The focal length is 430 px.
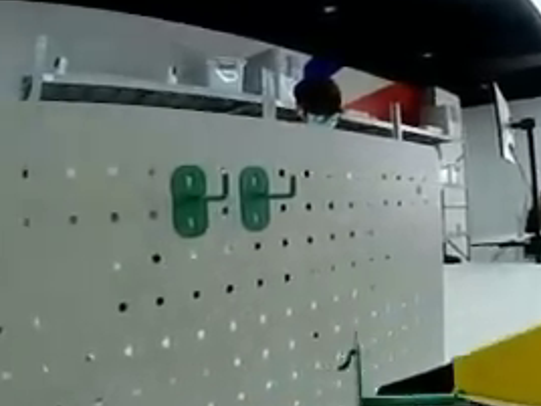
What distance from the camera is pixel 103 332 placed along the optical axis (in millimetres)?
225

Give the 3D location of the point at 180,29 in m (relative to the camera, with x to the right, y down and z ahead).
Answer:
(-0.721, -1.315, 3.034)

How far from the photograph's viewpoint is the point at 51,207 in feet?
0.694

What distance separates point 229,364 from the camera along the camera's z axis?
27.7 centimetres

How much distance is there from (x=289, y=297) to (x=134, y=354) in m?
0.128

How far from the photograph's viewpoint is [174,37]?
3.001 metres

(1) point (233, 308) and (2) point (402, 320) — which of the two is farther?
(2) point (402, 320)

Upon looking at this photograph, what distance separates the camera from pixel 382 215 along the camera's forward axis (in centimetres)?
39.7

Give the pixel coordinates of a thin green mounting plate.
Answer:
(358, 382)

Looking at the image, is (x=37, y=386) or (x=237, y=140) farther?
(x=237, y=140)

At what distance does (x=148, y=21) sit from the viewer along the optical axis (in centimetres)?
286.2

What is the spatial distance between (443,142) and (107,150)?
14.822 feet

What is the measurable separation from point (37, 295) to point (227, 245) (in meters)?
0.129

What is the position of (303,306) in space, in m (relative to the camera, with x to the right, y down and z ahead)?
(0.025, 0.080, 0.325)

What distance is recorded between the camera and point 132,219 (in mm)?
243

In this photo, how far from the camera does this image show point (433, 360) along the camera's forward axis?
44.9 cm

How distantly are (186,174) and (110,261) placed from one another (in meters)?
0.073

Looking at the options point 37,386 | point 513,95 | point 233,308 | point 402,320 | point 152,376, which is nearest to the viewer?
point 37,386

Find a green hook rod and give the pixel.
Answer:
(412, 400)
